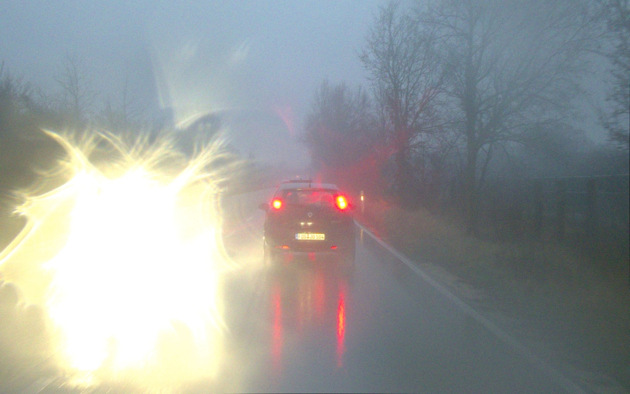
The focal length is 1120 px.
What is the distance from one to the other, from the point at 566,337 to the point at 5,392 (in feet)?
20.3

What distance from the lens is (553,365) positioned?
9.56 metres

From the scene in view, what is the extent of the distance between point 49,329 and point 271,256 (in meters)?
8.34

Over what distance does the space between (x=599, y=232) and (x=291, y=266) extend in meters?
7.87

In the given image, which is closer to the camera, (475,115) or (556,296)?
(556,296)

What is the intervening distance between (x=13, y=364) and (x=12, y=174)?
31.1 metres

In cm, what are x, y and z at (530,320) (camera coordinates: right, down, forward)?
(244, 141, 1257)

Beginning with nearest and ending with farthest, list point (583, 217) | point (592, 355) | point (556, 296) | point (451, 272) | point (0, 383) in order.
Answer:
point (0, 383) < point (592, 355) < point (556, 296) < point (451, 272) < point (583, 217)

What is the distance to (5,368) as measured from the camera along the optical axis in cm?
907

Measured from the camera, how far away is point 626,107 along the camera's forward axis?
1910cm

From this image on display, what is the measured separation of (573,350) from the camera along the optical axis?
1052 cm

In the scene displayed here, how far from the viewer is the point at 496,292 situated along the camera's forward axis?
1636 cm

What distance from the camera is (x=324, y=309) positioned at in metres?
19.2

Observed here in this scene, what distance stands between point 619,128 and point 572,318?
8.47 meters

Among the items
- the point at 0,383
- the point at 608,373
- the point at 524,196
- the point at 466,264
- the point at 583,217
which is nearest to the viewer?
the point at 0,383

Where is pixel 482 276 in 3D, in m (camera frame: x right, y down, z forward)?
(2.84, 1.39, 18.80)

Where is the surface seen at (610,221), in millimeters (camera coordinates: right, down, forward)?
(5642, 541, 21310)

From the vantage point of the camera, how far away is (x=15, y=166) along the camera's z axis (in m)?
40.5

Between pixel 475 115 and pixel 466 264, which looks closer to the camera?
pixel 466 264

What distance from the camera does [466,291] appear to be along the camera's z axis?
1563cm

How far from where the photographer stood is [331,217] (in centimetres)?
1920

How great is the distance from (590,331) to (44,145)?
36.1 m

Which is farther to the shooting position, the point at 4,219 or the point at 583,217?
the point at 4,219
